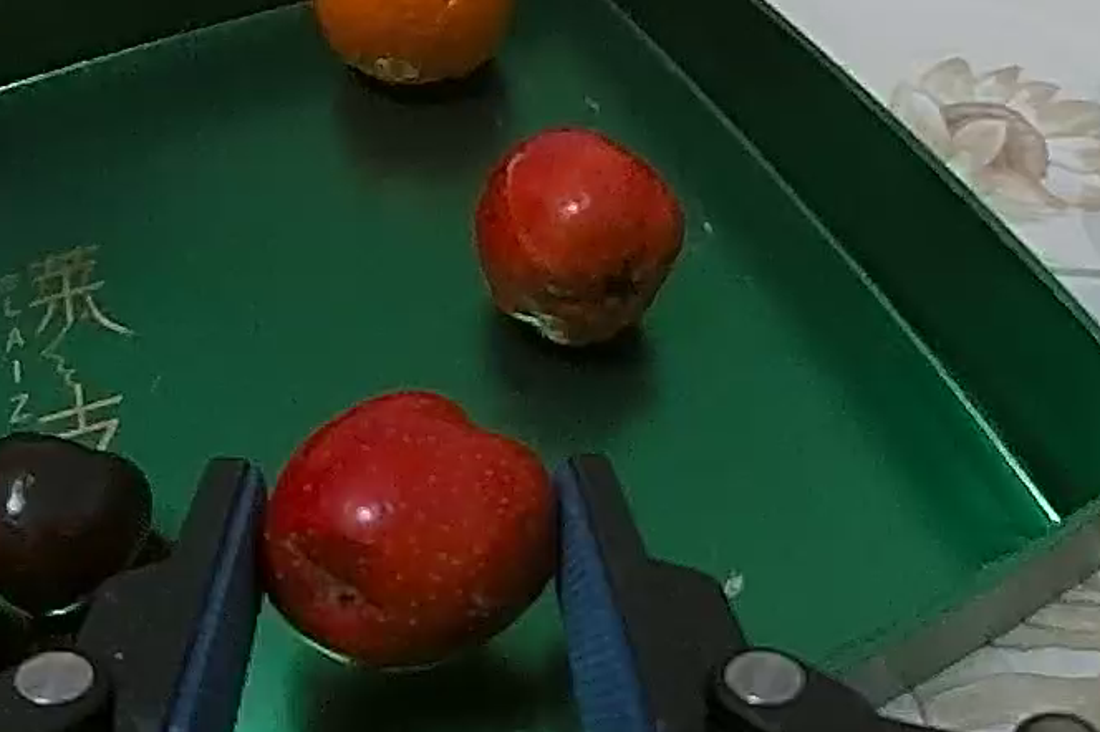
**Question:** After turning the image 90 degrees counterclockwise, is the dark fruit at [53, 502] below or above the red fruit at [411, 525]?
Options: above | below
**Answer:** below

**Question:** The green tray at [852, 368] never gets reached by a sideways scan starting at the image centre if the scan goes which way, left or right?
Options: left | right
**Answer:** left

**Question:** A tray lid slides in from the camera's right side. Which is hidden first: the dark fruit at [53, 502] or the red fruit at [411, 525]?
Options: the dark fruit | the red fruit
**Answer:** the red fruit

